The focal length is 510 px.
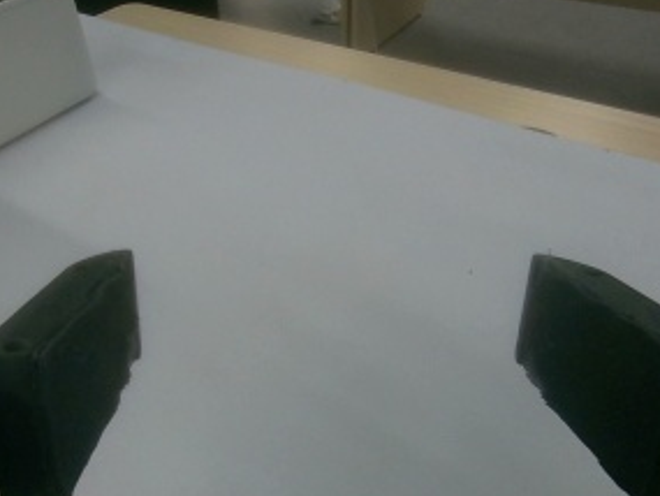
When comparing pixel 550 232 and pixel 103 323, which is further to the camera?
pixel 550 232

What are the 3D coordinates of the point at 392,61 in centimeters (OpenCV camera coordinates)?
(6.0, -18.1, 49.5)

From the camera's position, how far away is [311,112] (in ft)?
1.280

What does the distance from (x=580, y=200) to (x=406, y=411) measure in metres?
0.176

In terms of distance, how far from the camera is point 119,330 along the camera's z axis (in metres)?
0.082

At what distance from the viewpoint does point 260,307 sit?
256 millimetres

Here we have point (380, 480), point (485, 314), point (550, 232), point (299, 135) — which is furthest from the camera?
point (299, 135)

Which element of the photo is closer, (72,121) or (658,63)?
(72,121)

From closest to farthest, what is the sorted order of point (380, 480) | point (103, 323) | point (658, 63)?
point (103, 323), point (380, 480), point (658, 63)

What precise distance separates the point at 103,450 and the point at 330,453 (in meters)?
0.095

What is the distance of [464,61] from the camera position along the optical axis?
197.0cm

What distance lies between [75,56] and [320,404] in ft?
1.120

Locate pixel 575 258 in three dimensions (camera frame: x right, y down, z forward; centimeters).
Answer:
(12.8, 0.5, 27.7)

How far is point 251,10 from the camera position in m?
2.425

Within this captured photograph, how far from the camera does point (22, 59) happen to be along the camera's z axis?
1.140 ft

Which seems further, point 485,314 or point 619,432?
point 485,314

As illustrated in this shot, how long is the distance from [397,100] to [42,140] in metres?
0.277

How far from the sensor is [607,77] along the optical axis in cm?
183.9

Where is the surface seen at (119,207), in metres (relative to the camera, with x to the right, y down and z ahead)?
(-0.136, -0.026, 0.313)

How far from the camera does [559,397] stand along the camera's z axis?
0.091 m

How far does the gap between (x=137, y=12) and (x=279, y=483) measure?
0.621 m

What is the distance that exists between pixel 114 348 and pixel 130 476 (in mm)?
144

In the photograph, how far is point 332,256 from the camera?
281mm
